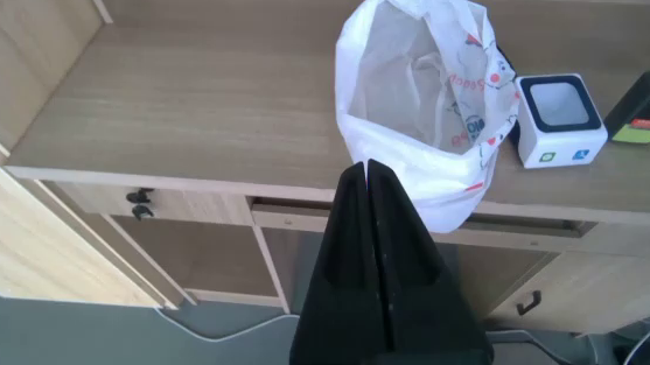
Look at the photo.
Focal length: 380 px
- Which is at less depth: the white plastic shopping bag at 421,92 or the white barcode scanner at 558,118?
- the white barcode scanner
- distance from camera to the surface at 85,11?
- 655 millimeters
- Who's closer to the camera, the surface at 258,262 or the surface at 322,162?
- the surface at 322,162
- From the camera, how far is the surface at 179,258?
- 972 millimeters
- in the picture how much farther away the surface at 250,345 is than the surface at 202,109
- 489 millimeters
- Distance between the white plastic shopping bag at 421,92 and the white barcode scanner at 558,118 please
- 181 millimeters
